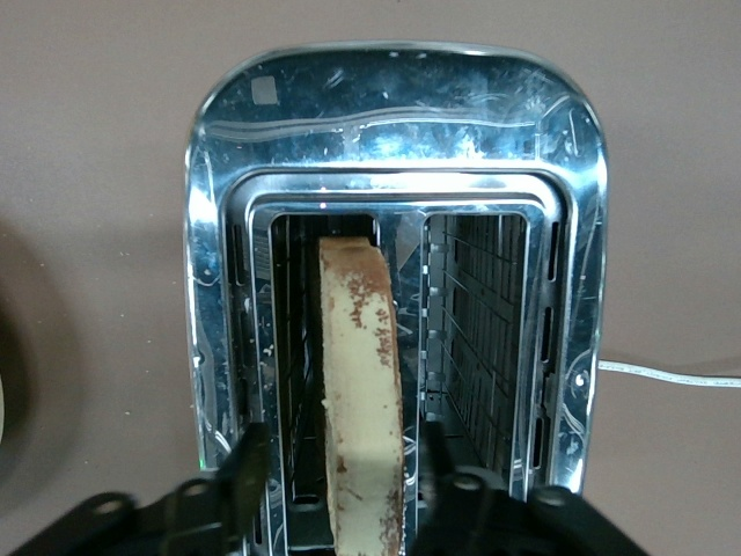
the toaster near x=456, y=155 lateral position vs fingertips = Right by 3.8 cm.
